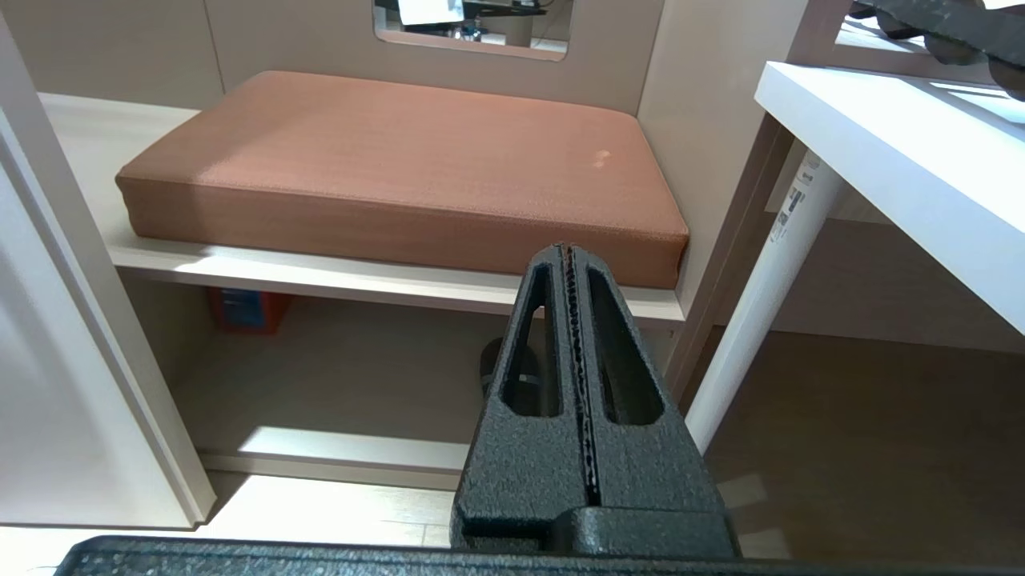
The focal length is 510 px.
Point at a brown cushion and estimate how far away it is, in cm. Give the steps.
Position in the image: (336, 166)
Edge pixels: (150, 148), (672, 199)
Apparent span = √((672 - 150)² + (199 - 148)²) = 524 px
Physical span ≈ 64.6 cm
Distance from the camera = focal length · physical span / apparent span = 510 · 64.6 / 524 = 62.9 cm
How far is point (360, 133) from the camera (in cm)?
70.9
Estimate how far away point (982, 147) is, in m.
0.29
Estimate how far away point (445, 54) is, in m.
0.88
